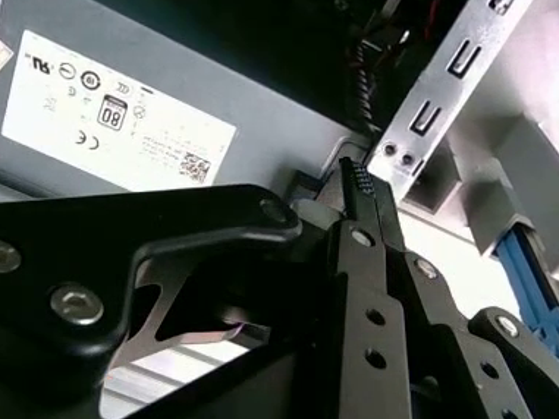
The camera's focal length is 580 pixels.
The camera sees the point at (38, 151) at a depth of 22.1 cm.
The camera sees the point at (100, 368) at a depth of 7.3 cm.
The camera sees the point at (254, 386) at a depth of 7.9 cm.
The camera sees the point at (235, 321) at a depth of 10.9 cm.
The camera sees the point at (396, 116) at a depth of 18.8 cm.
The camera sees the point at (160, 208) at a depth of 10.0 cm.
